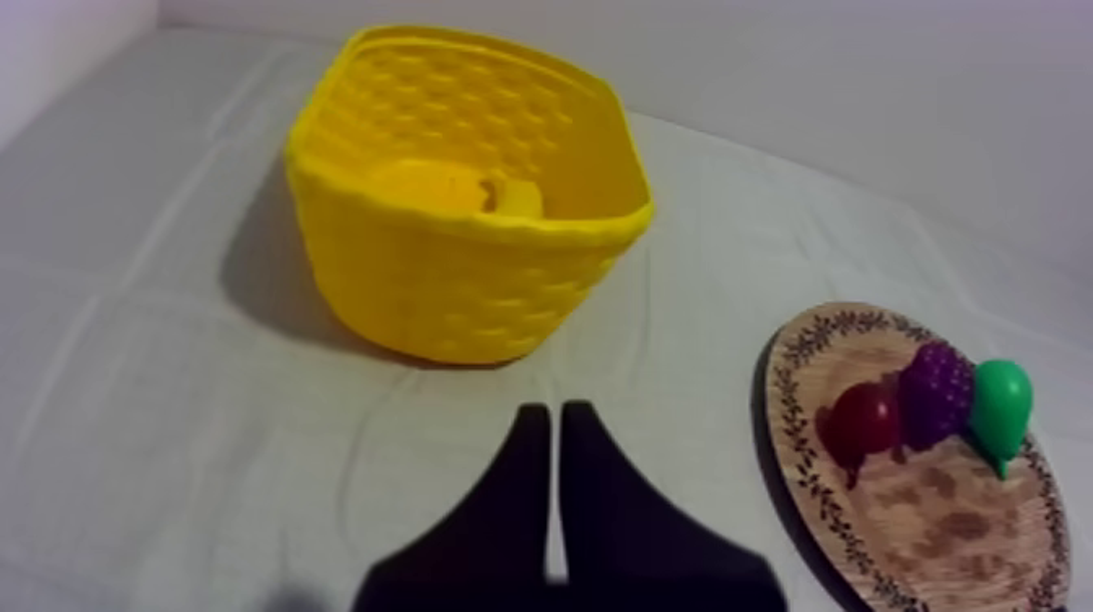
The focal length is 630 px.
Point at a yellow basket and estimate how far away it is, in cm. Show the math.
Position in the image: (449, 280)
Edges: (290, 139), (620, 255)
Span in pixels = √((620 - 290)² + (255 - 139)²) = 350 px
Physical span ≈ 17.9 cm
Depth = focal length × physical span / span in pixels = 630 × 17.9 / 350 = 32.2 cm
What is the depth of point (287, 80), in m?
0.575
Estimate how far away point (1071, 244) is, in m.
0.802
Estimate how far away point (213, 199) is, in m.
0.417
